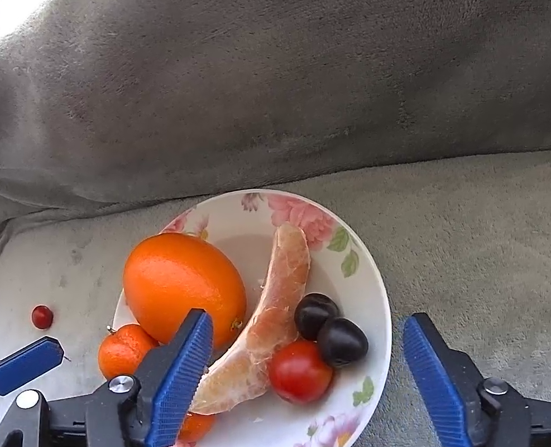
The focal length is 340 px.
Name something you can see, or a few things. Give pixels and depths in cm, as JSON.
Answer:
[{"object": "red tomato", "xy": [300, 372], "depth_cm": 15.1}, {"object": "peeled citrus segment", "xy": [267, 322], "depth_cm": 16.8}, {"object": "flowered white plate", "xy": [303, 443], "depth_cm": 14.4}]

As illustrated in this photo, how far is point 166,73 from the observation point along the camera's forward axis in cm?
16.4

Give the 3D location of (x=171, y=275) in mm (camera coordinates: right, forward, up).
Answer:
(-54, 170, -26)

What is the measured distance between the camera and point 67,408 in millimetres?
67

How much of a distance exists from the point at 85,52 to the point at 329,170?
0.173 meters

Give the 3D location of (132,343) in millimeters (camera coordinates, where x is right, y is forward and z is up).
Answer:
(-83, 176, -67)

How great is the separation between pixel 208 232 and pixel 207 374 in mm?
101

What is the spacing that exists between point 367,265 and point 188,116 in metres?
0.134

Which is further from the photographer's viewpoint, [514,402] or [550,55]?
[550,55]

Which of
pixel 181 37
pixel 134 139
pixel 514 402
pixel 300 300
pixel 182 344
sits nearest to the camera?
pixel 514 402

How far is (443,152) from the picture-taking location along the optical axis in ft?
0.665

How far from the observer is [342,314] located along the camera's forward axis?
0.173 metres

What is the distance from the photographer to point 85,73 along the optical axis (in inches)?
6.05

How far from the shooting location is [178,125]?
8.06 inches

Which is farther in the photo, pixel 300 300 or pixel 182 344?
pixel 300 300

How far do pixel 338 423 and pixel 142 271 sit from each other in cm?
12.7

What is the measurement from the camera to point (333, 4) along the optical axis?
12.2 centimetres

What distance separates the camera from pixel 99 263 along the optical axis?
0.293m
